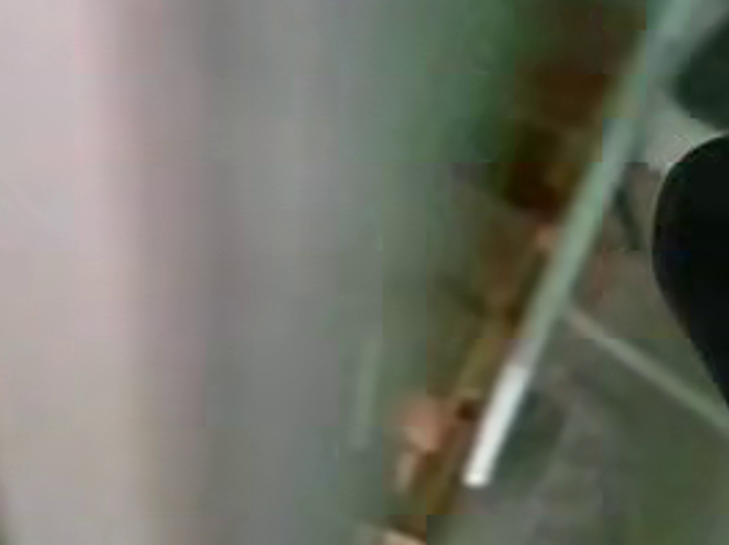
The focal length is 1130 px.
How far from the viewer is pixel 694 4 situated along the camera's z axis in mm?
650

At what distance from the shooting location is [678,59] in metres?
0.661

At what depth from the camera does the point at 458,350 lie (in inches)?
31.85

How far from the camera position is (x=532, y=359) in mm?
833

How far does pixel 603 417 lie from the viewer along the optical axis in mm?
974

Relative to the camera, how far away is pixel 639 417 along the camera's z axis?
3.207ft

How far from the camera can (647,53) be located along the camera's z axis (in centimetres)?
66.8

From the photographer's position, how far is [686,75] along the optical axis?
2.109 feet
